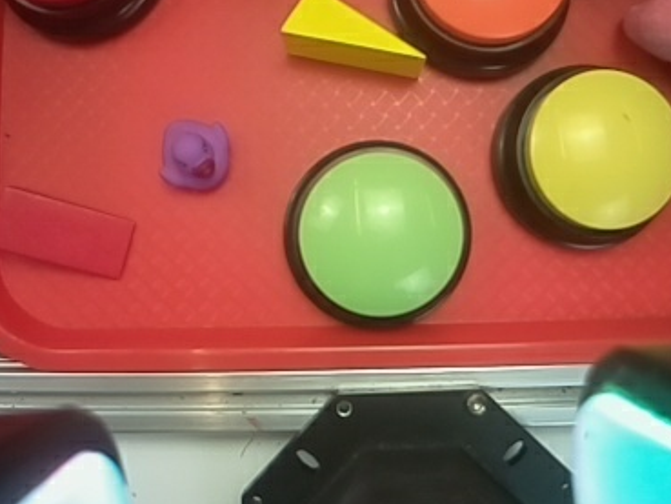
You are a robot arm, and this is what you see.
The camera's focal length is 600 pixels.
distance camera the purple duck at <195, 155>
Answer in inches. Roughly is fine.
Approximately 10 in
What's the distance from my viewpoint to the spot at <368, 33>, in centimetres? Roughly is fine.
Approximately 26 cm
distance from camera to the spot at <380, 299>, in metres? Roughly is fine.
Approximately 0.25 m
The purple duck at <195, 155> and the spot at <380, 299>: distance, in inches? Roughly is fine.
Approximately 4 in
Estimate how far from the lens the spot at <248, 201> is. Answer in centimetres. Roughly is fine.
Approximately 28 cm
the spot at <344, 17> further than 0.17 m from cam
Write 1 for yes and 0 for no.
1
